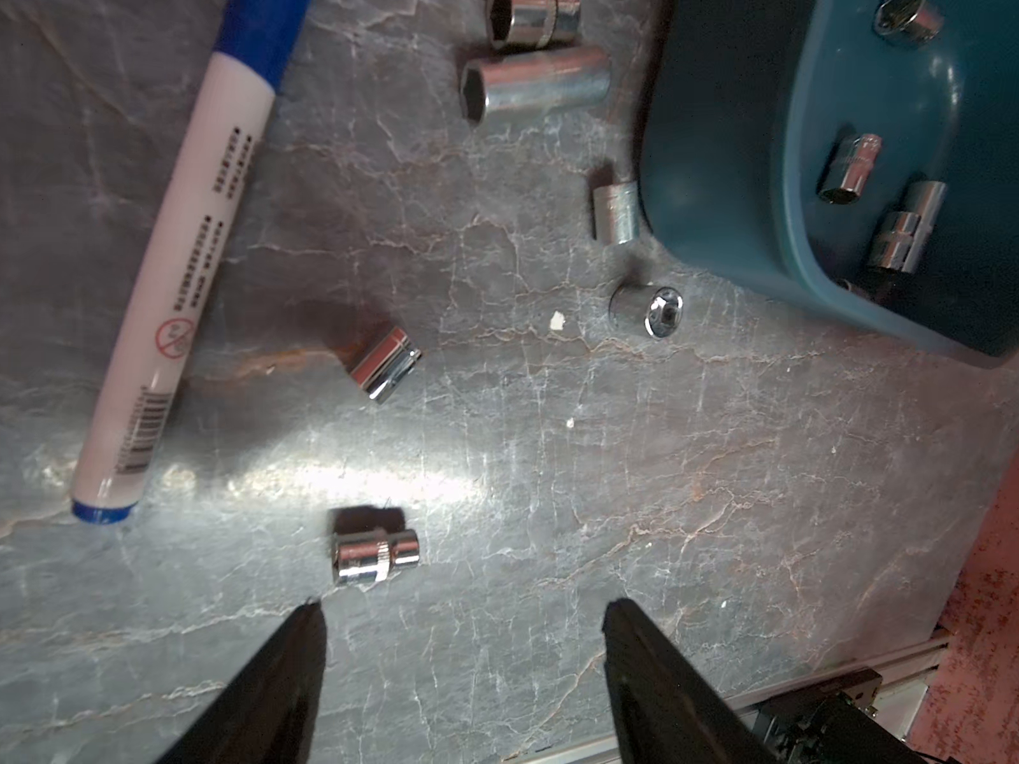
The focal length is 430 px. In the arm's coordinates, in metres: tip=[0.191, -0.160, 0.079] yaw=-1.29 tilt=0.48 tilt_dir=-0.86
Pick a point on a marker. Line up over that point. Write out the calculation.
Marker: at (263, 25)
Where the gripper would land: (382, 476)
Error right in the picture ≈ -0.026 m
Error up in the picture ≈ 0.122 m
Picture right, in the arm's axes = (cos(yaw), sin(yaw)) = (cos(-1.29), sin(-1.29)) = (0.277, -0.961)
Picture up, in the arm's axes = (-sin(yaw), cos(yaw)) = (0.961, 0.277)
Move = error right × picture right + error up × picture up = -0.026 × (0.277, -0.961) + 0.122 × (0.961, 0.277) = (0.110, 0.059) m
New position = tip + move = (0.191, -0.160) + (0.110, 0.059) = (0.301, -0.101) m
Length of the move = √(0.110² + 0.059²) = 0.125 m
Lined up before the move (within 0.02 m)? 0.125 ≥ 0.02, so no
